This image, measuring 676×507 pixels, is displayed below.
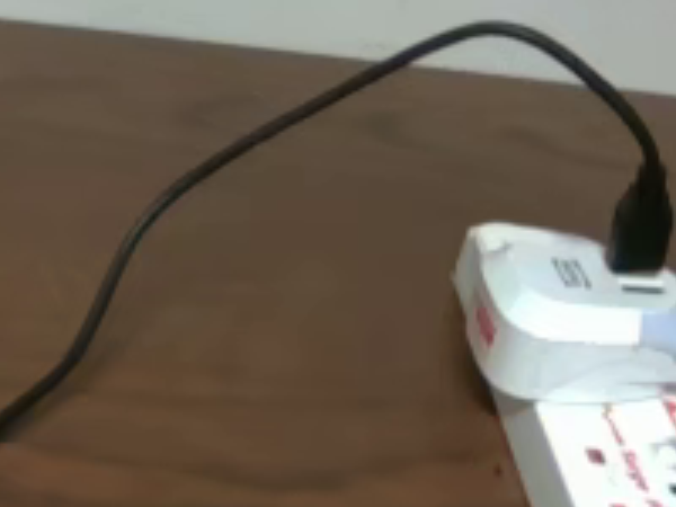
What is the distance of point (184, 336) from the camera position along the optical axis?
0.39m

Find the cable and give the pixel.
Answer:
(72,366)

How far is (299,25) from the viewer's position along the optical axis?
2.014 ft

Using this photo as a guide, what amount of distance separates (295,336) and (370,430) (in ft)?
0.17

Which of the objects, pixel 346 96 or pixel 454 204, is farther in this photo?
pixel 346 96

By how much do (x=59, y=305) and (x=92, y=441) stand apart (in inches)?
2.80

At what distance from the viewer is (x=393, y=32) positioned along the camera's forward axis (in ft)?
2.04

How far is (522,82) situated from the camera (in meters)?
0.63

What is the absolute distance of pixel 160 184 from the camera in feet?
1.55

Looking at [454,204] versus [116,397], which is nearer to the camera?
[116,397]

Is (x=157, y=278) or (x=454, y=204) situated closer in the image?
(x=157, y=278)

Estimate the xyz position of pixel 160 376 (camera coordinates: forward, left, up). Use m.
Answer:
(0.367, 0.060, -0.041)

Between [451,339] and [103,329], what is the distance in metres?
0.13

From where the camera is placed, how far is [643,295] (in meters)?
0.36

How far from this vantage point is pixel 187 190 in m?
0.47

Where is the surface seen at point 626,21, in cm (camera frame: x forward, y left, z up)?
(63.5, -15.4, 12.8)

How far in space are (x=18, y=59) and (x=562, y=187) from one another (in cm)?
27.8

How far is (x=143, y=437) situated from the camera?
13.47 inches
